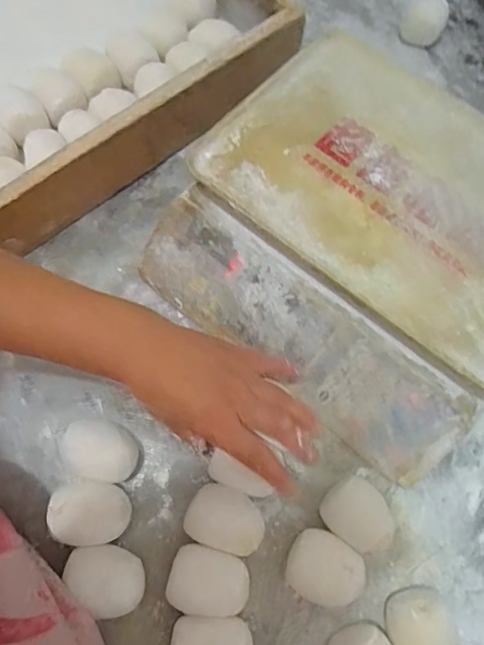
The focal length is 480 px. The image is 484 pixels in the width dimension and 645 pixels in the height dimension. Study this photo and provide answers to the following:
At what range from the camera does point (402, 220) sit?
430 mm

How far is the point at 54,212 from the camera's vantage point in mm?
481

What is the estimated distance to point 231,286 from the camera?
0.45 meters

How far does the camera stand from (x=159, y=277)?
47.4cm

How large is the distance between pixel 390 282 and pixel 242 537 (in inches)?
9.51

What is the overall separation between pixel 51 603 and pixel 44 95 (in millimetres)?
489

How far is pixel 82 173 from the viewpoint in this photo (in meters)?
0.48

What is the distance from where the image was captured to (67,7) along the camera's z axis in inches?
25.94

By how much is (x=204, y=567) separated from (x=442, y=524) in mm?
221

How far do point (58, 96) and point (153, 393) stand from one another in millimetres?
368

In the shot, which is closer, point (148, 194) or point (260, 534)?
point (260, 534)

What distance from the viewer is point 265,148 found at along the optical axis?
0.45 metres

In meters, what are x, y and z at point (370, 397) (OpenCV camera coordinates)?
(0.111, 0.068, 0.416)

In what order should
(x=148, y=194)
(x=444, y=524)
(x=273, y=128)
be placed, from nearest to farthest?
(x=444, y=524), (x=273, y=128), (x=148, y=194)

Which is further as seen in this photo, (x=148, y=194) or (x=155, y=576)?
(x=148, y=194)

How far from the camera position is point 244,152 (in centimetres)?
44.8

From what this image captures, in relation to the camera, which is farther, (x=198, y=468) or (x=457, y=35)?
(x=457, y=35)

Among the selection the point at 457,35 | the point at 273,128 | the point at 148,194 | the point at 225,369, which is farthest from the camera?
the point at 457,35

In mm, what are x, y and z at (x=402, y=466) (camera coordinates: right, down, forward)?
(141, 130, 416)

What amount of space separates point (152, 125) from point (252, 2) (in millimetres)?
216

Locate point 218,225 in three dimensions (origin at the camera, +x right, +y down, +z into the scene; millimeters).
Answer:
(-23, -84, 443)

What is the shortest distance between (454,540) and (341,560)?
4.76 inches

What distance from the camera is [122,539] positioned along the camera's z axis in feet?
1.28
